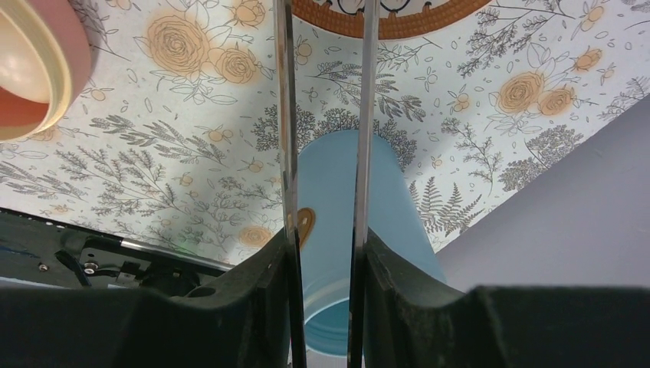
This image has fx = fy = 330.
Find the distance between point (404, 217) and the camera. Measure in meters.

It's about 0.233m away.

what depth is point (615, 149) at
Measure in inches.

The camera is 13.1in from point (615, 149).

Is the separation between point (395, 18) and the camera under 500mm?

Yes.

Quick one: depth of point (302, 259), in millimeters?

I'd say 218mm.

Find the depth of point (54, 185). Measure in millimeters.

That's 303mm.

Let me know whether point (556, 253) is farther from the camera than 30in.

No.

